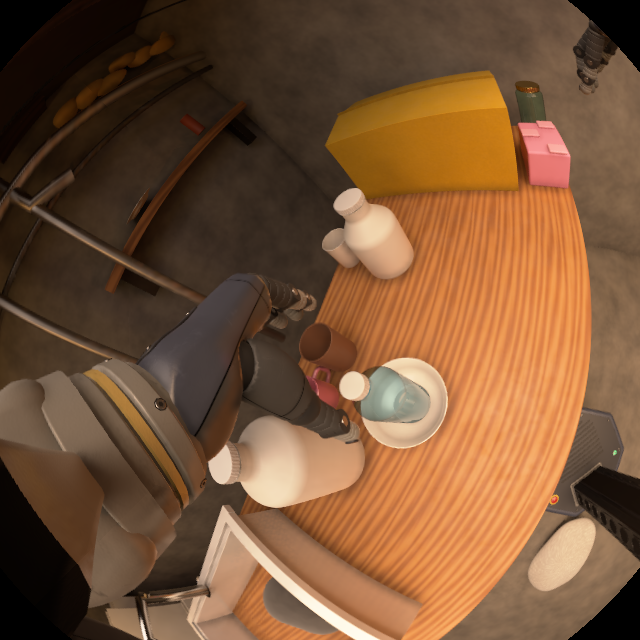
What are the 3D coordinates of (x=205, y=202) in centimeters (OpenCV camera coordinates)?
(-63.3, -65.0, 113.8)

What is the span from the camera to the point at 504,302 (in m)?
0.45

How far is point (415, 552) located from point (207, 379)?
24.54 inches

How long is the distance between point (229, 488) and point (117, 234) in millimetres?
1883

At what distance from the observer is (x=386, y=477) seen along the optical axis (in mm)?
470

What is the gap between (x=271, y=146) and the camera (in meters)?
1.34

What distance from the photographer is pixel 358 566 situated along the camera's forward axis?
385 millimetres

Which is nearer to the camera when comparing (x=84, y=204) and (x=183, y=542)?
(x=84, y=204)

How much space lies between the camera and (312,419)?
121mm

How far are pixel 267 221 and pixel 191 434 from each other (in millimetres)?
1578

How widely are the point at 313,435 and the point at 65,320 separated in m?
1.23

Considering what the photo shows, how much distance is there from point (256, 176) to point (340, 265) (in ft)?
3.28

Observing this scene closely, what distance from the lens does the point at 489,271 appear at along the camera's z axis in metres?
0.50

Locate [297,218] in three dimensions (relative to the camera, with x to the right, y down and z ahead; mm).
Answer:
(-160, -723, 1630)

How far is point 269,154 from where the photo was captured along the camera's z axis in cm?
134.9

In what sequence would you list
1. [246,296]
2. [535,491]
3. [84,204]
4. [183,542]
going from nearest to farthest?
1. [246,296]
2. [535,491]
3. [84,204]
4. [183,542]

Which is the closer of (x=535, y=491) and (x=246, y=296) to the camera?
(x=246, y=296)

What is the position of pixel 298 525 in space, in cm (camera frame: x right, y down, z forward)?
(-6.2, 59.6, 52.9)

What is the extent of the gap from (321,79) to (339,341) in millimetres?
1279

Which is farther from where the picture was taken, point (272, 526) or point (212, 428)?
point (272, 526)

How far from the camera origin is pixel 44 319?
1.712 ft

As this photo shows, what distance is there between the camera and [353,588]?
0.31 meters

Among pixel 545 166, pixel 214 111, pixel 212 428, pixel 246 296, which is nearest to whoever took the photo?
pixel 212 428
